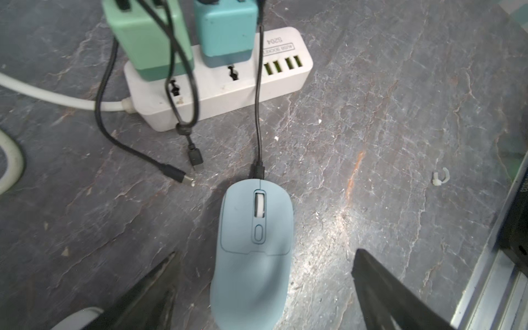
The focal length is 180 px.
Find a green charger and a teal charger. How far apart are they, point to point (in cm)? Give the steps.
Green charger: at (143, 37), depth ≈ 11.0 cm
Teal charger: at (225, 28), depth ≈ 12.4 cm
Gap in the image plane ≈ 4.9 cm
Depth gap = 12.4 - 11.0 = 1.4 cm
Total distance = √(gap in the image plane² + depth gap²) = √(4.9² + 1.4²) = 5.1 cm
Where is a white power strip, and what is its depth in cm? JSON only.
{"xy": [217, 85], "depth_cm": 15.2}
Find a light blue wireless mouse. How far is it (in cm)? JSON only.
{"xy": [254, 242], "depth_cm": 13.2}
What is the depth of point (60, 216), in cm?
13.8
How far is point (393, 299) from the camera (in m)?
0.07
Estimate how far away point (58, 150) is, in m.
0.15
